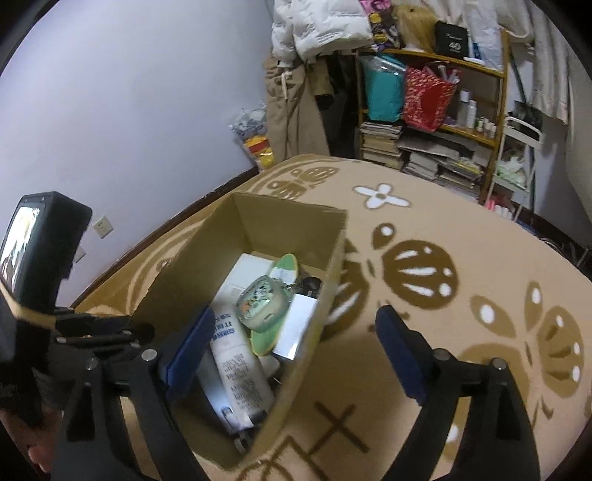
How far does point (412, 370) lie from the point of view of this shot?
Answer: The depth is 68mm.
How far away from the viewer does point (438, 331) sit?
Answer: The camera is 214mm from point (438, 331).
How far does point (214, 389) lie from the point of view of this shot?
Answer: Point (214, 389) sits about 181mm away.
